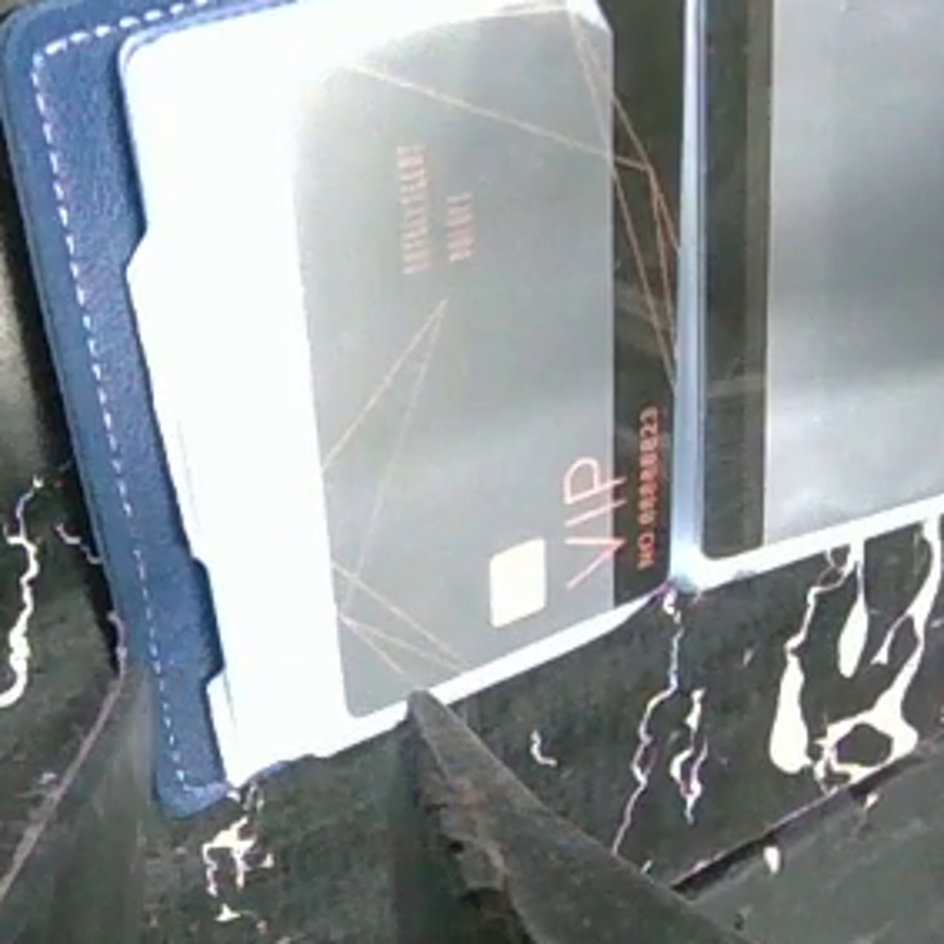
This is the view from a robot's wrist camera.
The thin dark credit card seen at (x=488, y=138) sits 164 millimeters from the camera.
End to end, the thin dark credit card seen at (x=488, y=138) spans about 84 millimeters.
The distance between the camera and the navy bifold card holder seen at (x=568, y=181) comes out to 173 millimeters.
